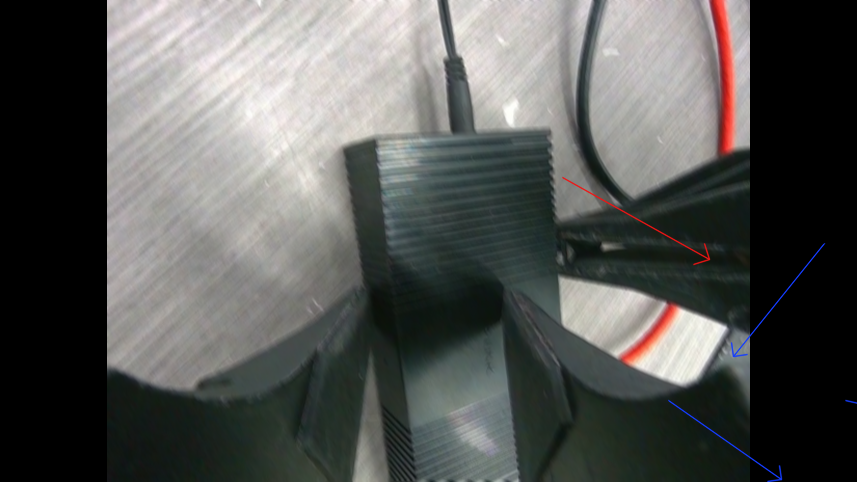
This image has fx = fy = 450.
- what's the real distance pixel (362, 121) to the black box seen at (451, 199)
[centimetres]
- Estimated: 4.2cm.
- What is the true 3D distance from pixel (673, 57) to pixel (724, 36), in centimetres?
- Straight line: 4.0cm.
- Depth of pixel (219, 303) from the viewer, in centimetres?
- 13.5cm or so.
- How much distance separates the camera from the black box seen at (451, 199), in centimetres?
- 13.8cm from the camera.
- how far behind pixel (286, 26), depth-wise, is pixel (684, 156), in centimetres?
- 9.2cm more distance.
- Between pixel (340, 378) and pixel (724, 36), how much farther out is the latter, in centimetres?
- Estimated 13.2cm.
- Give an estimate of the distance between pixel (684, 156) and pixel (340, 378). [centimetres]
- About 21.5cm.
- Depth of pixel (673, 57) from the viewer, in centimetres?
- About 22.1cm.
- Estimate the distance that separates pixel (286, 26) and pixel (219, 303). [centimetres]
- ~8.6cm
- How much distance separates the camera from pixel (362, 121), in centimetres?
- The depth is 15.1cm.
